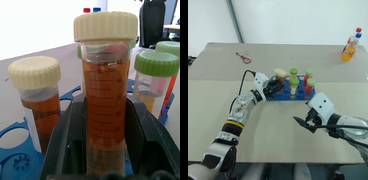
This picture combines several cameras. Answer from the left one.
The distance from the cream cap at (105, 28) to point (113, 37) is 0.6 cm.
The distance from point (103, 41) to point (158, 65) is 6.0 cm.
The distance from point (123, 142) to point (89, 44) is 6.3 cm.
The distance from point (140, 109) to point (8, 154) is 12.6 cm.
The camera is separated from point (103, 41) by 7.1 cm.
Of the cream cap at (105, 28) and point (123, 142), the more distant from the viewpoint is point (123, 142).
